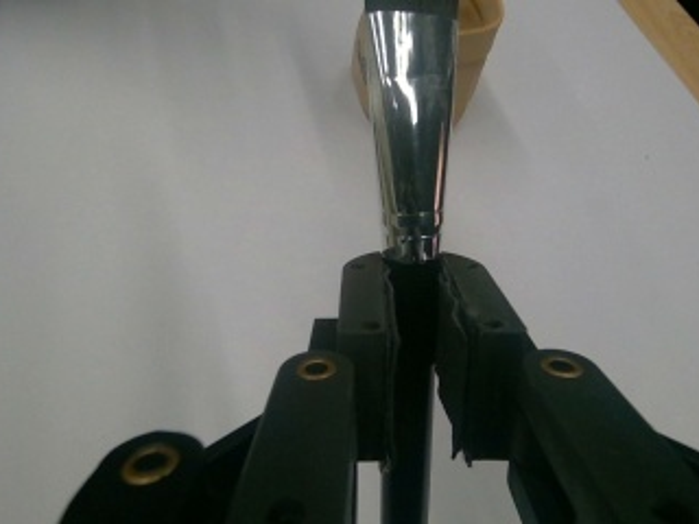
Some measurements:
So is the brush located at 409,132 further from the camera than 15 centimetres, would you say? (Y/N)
N
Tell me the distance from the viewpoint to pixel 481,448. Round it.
~8 centimetres
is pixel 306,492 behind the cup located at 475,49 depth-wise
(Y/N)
N
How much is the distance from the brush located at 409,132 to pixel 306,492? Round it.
~5 centimetres
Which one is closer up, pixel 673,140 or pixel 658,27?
Pixel 673,140
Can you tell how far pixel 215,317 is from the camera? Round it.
~23 centimetres
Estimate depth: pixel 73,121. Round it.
~27 centimetres
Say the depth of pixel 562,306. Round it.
~25 centimetres
